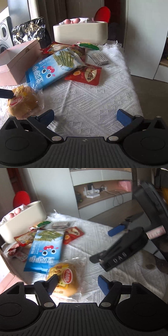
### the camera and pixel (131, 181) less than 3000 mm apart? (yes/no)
Yes.

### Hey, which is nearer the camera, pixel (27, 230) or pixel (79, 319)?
Pixel (79, 319) is closer to the camera.

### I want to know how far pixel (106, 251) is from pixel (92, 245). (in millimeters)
About 100 mm, straight-line.

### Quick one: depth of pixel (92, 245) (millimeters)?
Depth: 252 mm.

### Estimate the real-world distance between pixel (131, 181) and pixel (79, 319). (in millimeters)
Roughly 2567 mm in a straight line.

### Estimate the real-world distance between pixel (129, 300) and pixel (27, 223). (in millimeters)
It comes to 431 mm.

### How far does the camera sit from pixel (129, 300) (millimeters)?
61 mm.

